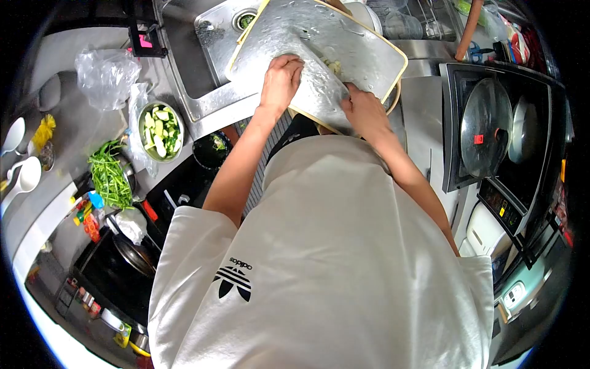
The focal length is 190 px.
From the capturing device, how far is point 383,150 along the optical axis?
29.0 centimetres

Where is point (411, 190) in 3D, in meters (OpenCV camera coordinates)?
(0.201, 0.010, 0.269)

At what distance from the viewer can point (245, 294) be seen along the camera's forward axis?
14.9 cm

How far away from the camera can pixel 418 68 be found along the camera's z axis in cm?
35.2

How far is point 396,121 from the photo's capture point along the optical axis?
3.827ft

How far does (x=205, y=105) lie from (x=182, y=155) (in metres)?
0.687

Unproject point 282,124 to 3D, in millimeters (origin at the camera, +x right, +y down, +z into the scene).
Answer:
(-27, -195, 595)

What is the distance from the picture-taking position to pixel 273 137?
61.4cm

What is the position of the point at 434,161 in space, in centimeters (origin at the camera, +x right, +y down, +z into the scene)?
(83.7, -13.5, 86.6)

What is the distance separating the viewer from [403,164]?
0.909ft

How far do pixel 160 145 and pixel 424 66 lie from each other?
78.4cm

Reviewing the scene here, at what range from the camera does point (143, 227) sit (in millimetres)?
674

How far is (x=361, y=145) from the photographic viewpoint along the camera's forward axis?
342 mm

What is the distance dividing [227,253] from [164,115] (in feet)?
1.530

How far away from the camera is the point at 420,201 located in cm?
26.1

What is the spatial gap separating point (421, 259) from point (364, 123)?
0.236m

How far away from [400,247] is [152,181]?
3.271 feet
